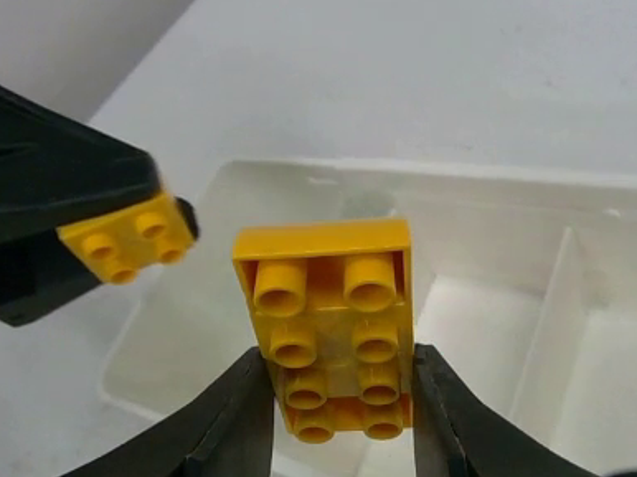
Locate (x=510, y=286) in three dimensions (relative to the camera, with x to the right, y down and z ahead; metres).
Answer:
(0.099, 0.025, 0.328)

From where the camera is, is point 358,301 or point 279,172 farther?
point 279,172

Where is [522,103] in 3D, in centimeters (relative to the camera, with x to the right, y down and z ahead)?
(12.6, -8.4, 40.0)

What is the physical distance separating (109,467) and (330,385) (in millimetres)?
65

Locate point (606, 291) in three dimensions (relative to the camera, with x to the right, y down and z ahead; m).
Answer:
(0.133, 0.024, 0.291)

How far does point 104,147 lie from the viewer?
0.191 metres

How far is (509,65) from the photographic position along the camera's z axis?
0.424 meters

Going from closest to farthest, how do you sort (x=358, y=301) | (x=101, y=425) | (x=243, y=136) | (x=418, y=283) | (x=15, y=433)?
1. (x=358, y=301)
2. (x=418, y=283)
3. (x=101, y=425)
4. (x=15, y=433)
5. (x=243, y=136)

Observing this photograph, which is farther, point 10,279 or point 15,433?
point 15,433

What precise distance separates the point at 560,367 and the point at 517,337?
4.1 centimetres

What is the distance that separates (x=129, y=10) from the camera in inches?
28.34

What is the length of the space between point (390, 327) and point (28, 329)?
0.465 metres

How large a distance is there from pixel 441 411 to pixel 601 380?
0.217 m

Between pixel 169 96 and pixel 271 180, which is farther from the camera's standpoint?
pixel 169 96

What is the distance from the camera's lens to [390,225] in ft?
0.395

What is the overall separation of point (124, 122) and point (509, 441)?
0.589m

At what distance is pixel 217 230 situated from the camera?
35.7cm

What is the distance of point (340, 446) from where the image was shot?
12.78 inches

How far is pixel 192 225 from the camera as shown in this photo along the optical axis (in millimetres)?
210

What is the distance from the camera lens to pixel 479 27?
457 millimetres

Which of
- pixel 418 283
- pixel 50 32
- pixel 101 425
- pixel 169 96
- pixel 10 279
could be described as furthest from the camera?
pixel 50 32

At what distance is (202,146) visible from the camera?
0.542m

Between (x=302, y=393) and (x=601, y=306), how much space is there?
0.682 feet
